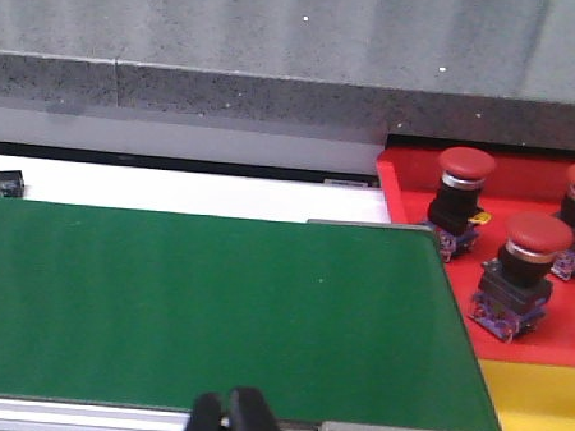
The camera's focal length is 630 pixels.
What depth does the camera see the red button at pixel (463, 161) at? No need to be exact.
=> approximately 0.42 metres
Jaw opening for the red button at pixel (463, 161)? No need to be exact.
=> approximately 0.04 metres
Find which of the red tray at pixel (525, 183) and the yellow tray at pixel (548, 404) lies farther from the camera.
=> the red tray
